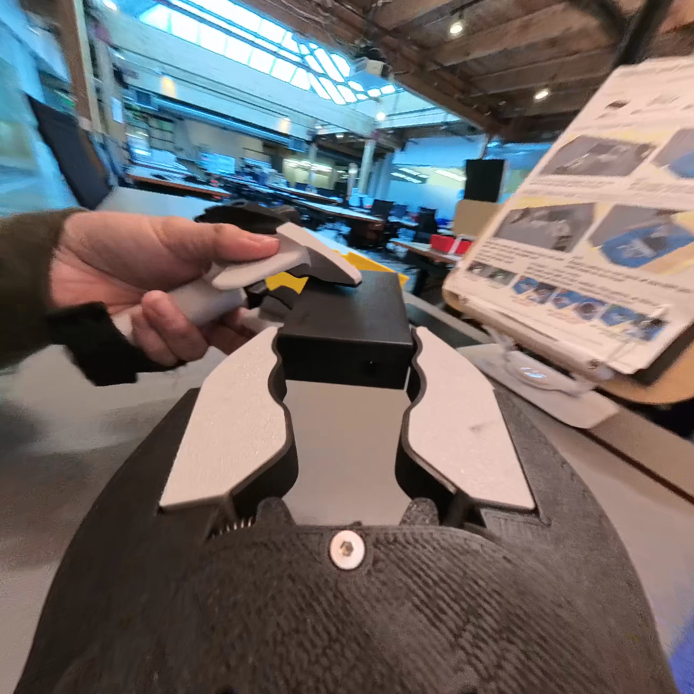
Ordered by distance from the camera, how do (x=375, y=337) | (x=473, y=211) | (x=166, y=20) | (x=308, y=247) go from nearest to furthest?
(x=375, y=337)
(x=308, y=247)
(x=473, y=211)
(x=166, y=20)

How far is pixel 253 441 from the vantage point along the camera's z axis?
0.241ft

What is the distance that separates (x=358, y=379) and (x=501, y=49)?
6169 mm

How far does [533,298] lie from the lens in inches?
16.15

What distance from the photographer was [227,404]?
8.4cm

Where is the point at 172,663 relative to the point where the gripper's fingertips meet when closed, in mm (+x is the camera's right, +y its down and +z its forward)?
(-23, 50, -106)

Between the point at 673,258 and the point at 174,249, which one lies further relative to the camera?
the point at 673,258

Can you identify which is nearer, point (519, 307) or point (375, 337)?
point (375, 337)

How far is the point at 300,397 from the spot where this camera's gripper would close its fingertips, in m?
0.21

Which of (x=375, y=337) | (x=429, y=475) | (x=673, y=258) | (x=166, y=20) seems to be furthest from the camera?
(x=166, y=20)

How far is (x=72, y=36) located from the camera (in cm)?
329.3

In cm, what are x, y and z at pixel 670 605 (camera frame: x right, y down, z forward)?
(23.6, 18.9, 21.3)

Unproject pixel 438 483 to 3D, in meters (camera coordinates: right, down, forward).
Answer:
(0.021, 0.031, 0.066)

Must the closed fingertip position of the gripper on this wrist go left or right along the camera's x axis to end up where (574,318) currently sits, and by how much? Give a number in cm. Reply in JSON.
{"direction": "right", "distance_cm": 28.8}

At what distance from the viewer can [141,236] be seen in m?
0.16

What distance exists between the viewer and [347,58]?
4.55 metres

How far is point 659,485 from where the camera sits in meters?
0.33

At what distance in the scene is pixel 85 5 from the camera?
4067 mm

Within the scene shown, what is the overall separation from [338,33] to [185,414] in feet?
20.96

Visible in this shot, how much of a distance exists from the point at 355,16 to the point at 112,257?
21.007 ft

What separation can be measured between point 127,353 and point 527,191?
0.58 meters

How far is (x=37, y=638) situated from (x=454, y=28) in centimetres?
627.1

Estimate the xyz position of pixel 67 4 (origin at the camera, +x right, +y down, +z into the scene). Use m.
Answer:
(-3.027, -3.713, 3.156)

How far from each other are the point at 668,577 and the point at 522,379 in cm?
28.5

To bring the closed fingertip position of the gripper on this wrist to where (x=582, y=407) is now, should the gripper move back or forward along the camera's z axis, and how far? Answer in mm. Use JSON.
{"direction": "forward", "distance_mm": 304}

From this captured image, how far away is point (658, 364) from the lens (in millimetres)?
305
